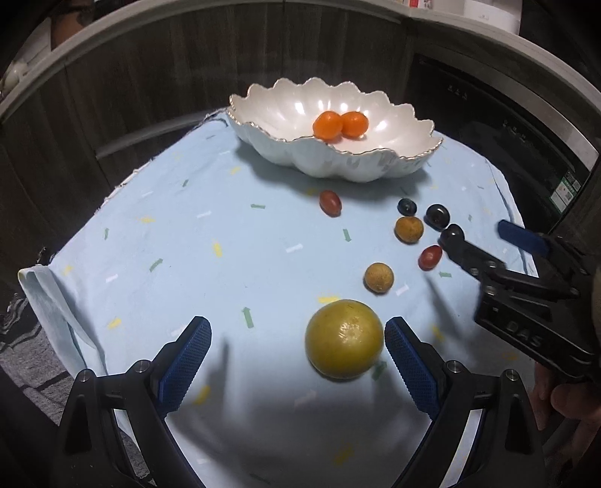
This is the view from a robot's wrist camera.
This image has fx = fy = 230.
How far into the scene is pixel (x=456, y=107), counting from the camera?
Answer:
~0.397 m
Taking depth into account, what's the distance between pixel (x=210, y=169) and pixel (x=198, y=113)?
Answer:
~0.409 m
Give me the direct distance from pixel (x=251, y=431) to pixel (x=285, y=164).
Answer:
~0.241 m
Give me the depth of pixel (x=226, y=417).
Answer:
~0.114 m
